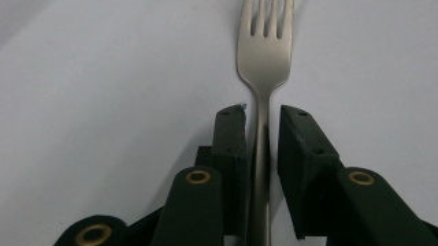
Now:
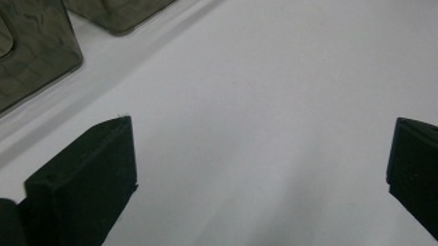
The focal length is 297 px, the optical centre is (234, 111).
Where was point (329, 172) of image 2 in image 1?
[333, 126]
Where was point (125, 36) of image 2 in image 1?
out of view
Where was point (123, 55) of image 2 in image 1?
out of view
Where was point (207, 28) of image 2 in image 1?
out of view
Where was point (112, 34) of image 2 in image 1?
out of view
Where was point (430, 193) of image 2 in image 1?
on the gripper
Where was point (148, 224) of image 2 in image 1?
hidden
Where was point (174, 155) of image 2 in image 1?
[118, 122]
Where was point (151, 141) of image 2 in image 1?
[84, 105]
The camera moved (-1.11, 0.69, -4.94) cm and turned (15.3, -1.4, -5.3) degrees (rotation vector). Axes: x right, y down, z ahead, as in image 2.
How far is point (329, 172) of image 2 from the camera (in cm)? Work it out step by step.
Same point in image 1: (333, 126)
Lens distortion: small
Corrected for the turn = (333, 126) rotated by (-15.3, 1.4, 5.3) degrees = (341, 219)
Shift in y = 219 - 172 = 47 px
Pixels from centre = 219 - 111 = 108 px
Depth = (focal length * move down - pixels from centre * move ahead) / shift = (297 * 0.69 - 108 * (-4.94)) / 47 = (204.93 - (-533.52)) / 47 = 738.45 / 47 = 15.7 cm
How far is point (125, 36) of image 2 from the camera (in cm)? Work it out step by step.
Same point in image 1: out of view, so can't triangulate
Depth by eye: about 22.3 cm
